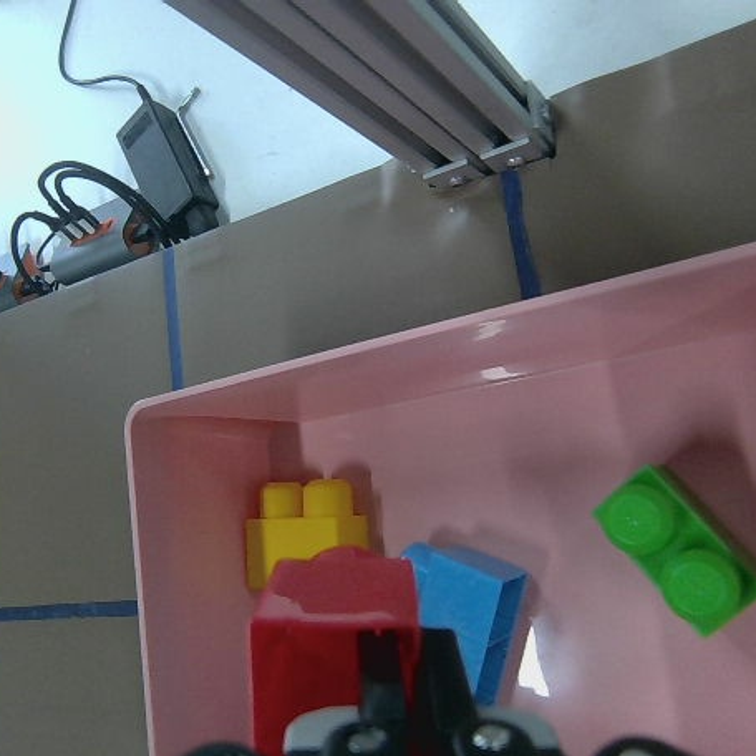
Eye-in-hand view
From the hand camera's perspective, the aluminium post near 363,75 is offset from the gripper centerline by 17 cm up.
The aluminium post near 363,75 lies ahead of the gripper tips, along the gripper axis, by 15 cm.
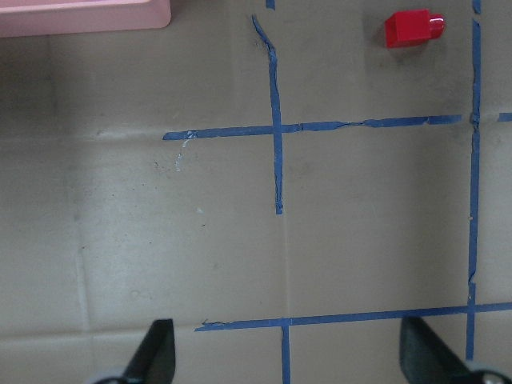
From the hand camera's perspective, the red block near 411,28 is offset from the gripper centerline by 21 cm up.
The red block near 411,28 lies ahead of the gripper tips, along the gripper axis, by 25 cm.
